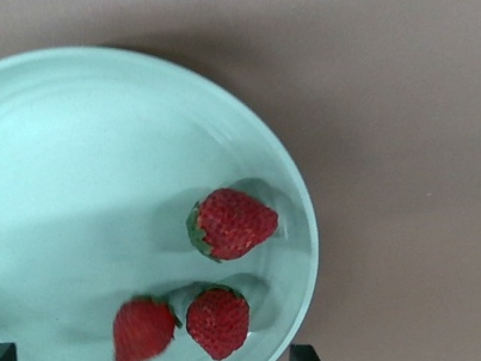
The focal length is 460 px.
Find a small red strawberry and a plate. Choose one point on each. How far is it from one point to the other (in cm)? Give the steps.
Small red strawberry: at (147, 320), depth ≈ 22.9 cm
Plate: at (41, 187), depth ≈ 21.9 cm
Offset in the image plane ≈ 8.3 cm
Depth offset = 22.9 − 21.9 = 1.0 cm
Distance = √(offset in the image plane² + depth offset²) = √(8.3² + 1.0²) = 8.4 cm
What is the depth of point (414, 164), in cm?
22.0
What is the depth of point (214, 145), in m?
0.209
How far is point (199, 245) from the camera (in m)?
0.207
